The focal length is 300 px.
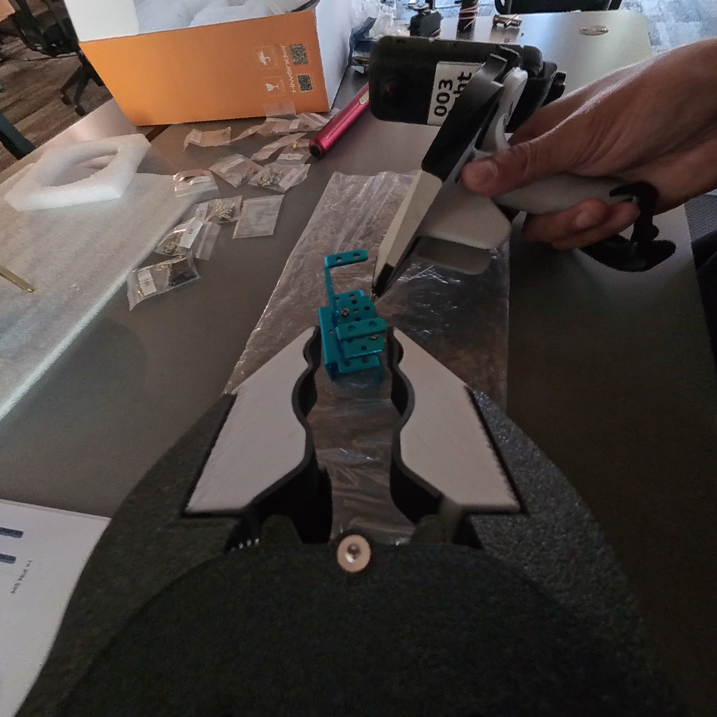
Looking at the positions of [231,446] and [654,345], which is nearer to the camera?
[231,446]

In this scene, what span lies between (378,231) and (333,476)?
202mm

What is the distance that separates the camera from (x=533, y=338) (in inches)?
7.71

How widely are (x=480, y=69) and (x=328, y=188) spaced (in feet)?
0.567

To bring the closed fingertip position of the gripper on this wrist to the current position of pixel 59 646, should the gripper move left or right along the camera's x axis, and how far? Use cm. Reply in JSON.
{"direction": "left", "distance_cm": 4.4}

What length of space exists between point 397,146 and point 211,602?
0.392 m

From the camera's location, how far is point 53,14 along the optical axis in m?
2.104

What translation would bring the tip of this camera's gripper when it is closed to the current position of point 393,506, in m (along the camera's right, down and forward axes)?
(0.018, 0.092, 0.004)

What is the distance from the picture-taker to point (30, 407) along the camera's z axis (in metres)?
0.210

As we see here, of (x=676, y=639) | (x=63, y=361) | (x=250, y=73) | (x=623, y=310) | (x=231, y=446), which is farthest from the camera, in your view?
(x=250, y=73)

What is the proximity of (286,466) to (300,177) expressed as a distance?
1.050 feet

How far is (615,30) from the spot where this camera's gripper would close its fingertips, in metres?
0.615

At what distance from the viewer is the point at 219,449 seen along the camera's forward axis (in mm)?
75

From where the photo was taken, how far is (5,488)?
0.183 metres

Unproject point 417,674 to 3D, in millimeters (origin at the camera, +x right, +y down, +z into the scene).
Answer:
(8, 41, 39)

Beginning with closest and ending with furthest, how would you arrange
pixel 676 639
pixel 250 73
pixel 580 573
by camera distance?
pixel 580 573
pixel 676 639
pixel 250 73

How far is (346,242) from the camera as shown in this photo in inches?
10.21

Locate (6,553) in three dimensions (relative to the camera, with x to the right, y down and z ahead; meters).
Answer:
(-0.192, 0.106, 0.164)

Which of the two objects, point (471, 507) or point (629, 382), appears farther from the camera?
point (629, 382)

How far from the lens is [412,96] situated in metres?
0.215

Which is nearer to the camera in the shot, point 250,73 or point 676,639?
point 676,639

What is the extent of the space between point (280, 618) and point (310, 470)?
30mm

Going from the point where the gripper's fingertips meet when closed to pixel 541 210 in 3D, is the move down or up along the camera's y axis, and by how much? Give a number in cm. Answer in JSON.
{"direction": "up", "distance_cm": 7.6}

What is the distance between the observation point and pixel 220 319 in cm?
23.2

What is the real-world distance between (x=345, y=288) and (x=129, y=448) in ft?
0.586

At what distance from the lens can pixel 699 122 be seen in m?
0.144

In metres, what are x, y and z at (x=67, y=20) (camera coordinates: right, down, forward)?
(-2.113, -2.451, 2.181)
